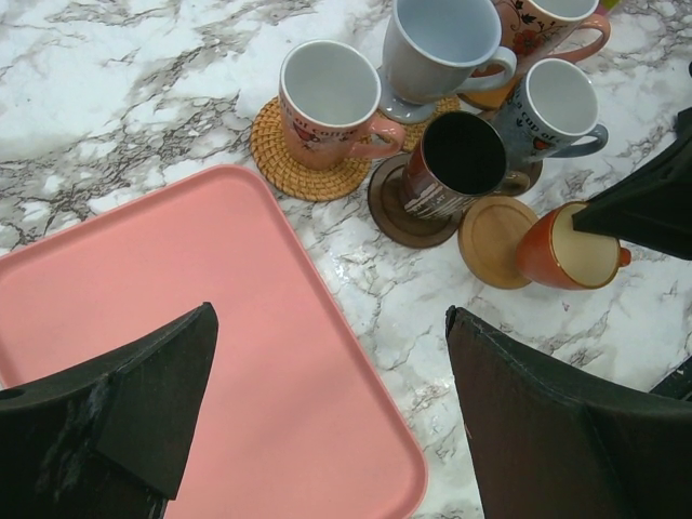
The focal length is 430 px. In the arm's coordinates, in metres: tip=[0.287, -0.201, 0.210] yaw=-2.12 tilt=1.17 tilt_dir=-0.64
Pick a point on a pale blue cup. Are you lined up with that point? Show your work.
Pale blue cup: pixel (442, 43)
Spot straight below the gripper: (287, 356)
Gap right in the picture: about 0.115 m
Gap up in the picture: about 0.257 m
Picture right, in the arm's axes = (cos(yaw), sin(yaw)) = (cos(-2.12), sin(-2.12)) = (-0.522, -0.853)
Picture up, in the arm's axes = (-sin(yaw), cos(yaw)) = (0.853, -0.522)
Move = gap right * picture right + gap up * picture up = 0.115 * (-0.522, -0.853) + 0.257 * (0.853, -0.522) = (0.159, -0.232) m
Target = tip + move = (0.287, -0.201) + (0.159, -0.232) = (0.446, -0.433) m
Length of the move = sqrt(0.159^2 + (-0.232)^2) = 0.281 m
Lined up (within 0.02 m)? 0.281 >= 0.02, so no
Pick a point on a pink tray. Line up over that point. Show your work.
Pink tray: pixel (161, 293)
Spot straight below the gripper: (287, 356)
Gap right in the picture: about -0.096 m
Gap up in the picture: about 0.043 m
Picture right, in the arm's axes = (cos(yaw), sin(yaw)) = (cos(-2.12), sin(-2.12)) = (-0.522, -0.853)
Picture up, in the arm's axes = (-sin(yaw), cos(yaw)) = (0.853, -0.522)
Move = gap right * picture right + gap up * picture up = -0.096 * (-0.522, -0.853) + 0.043 * (0.853, -0.522) = (0.087, 0.059) m
Target = tip + move = (0.287, -0.201) + (0.087, 0.059) = (0.374, -0.142) m
Length of the move = sqrt(0.087^2 + 0.059^2) = 0.105 m
Already lined up (within 0.02 m)? 0.105 >= 0.02, so no
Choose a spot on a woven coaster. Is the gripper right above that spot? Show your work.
Woven coaster: pixel (283, 163)
Spot straight below the gripper: (287, 356)
Gap right in the picture: about -0.010 m
Gap up in the picture: about 0.159 m
Picture right, in the arm's axes = (cos(yaw), sin(yaw)) = (cos(-2.12), sin(-2.12)) = (-0.522, -0.853)
Picture up, in the arm's axes = (-sin(yaw), cos(yaw)) = (0.853, -0.522)
Move = gap right * picture right + gap up * picture up = -0.010 * (-0.522, -0.853) + 0.159 * (0.853, -0.522) = (0.141, -0.074) m
Target = tip + move = (0.287, -0.201) + (0.141, -0.074) = (0.428, -0.275) m
Length of the move = sqrt(0.141^2 + (-0.074)^2) = 0.159 m
Lined up (within 0.02 m)? 0.159 >= 0.02, so no
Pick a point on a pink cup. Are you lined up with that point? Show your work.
Pink cup: pixel (328, 95)
Spot straight below the gripper: (287, 356)
Gap right in the picture: about 0.017 m
Gap up in the picture: about 0.186 m
Picture right, in the arm's axes = (cos(yaw), sin(yaw)) = (cos(-2.12), sin(-2.12)) = (-0.522, -0.853)
Picture up, in the arm's axes = (-sin(yaw), cos(yaw)) = (0.853, -0.522)
Move = gap right * picture right + gap up * picture up = 0.017 * (-0.522, -0.853) + 0.186 * (0.853, -0.522) = (0.150, -0.112) m
Target = tip + move = (0.287, -0.201) + (0.150, -0.112) = (0.437, -0.313) m
Length of the move = sqrt(0.150^2 + (-0.112)^2) = 0.187 m
Lined up (within 0.02 m)? 0.187 >= 0.02, so no
